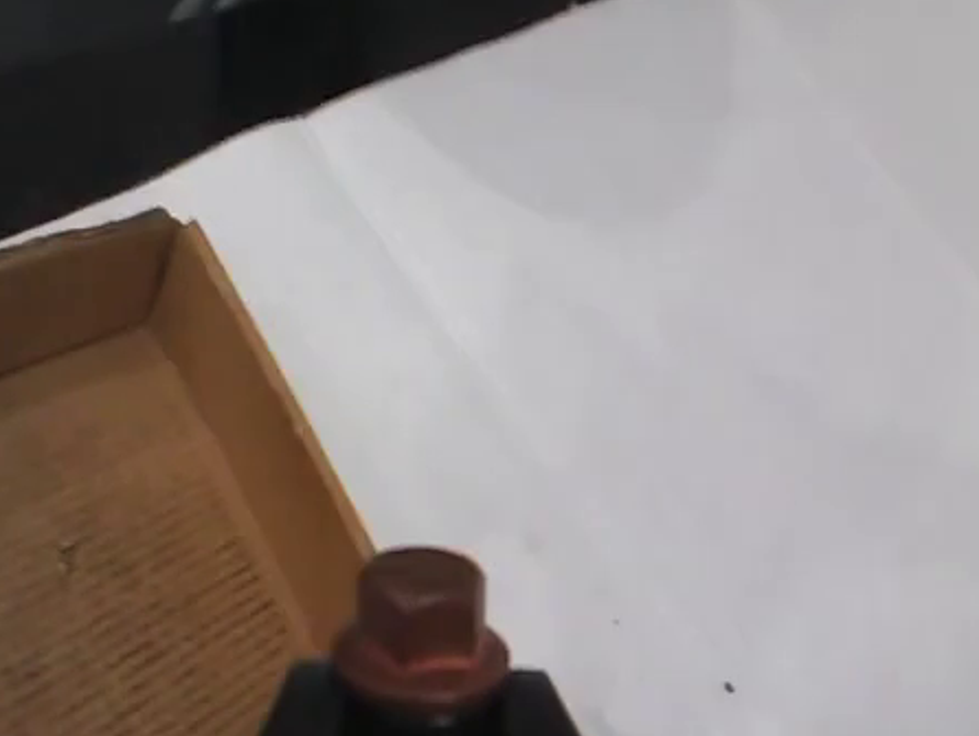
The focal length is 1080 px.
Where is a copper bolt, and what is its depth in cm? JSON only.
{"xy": [420, 651], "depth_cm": 10.2}
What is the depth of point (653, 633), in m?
0.33
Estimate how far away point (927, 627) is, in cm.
38.5
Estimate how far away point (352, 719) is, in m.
0.10
